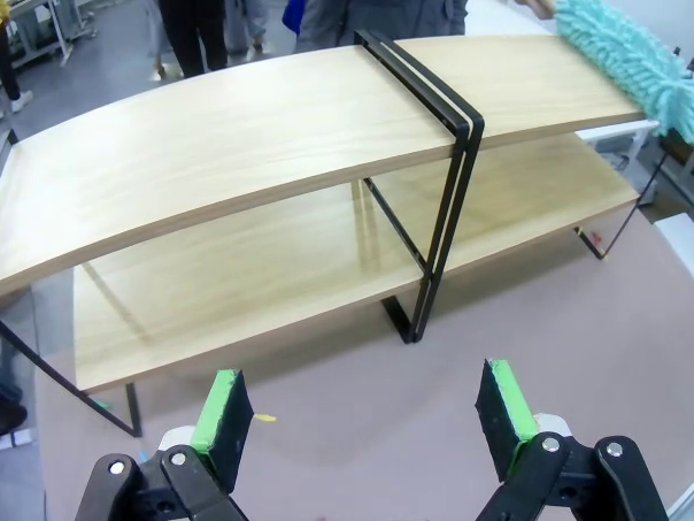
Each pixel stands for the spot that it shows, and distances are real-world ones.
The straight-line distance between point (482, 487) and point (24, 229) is 55.9cm.
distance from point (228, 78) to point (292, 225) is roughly 19.2cm
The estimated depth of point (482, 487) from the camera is 45.4cm.
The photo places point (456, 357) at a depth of 56.4cm.
